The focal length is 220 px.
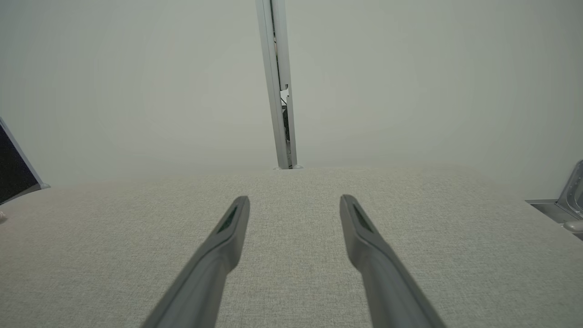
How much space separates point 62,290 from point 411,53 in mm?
820

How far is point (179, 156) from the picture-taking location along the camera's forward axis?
779 millimetres

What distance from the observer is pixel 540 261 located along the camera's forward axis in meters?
0.22

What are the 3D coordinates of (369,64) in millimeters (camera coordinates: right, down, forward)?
(216, -325, 614)

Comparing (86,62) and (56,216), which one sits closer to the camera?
(56,216)

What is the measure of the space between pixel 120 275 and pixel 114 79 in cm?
68.3

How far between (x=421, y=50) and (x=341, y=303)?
674 millimetres

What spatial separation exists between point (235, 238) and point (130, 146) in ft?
2.90

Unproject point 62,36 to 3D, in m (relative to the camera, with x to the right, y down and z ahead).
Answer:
(-0.660, -0.423, 0.606)

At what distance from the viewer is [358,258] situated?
8.2cm

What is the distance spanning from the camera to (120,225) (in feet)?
1.07

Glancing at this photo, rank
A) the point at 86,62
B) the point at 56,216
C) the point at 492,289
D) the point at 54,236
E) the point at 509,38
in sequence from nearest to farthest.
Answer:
the point at 492,289
the point at 54,236
the point at 56,216
the point at 509,38
the point at 86,62

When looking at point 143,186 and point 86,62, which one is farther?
point 86,62

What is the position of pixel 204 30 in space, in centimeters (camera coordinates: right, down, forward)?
(-23.3, -40.8, 59.2)

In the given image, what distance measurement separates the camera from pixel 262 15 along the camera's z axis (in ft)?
1.88

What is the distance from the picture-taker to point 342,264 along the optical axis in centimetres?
23.5

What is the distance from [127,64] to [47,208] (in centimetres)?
45.9

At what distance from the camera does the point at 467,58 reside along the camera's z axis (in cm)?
58.6

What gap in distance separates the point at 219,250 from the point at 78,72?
925mm

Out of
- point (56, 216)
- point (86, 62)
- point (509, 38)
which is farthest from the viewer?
point (86, 62)

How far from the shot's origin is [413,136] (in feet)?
2.31

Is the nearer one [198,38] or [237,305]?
[237,305]

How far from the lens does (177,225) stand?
0.31 m
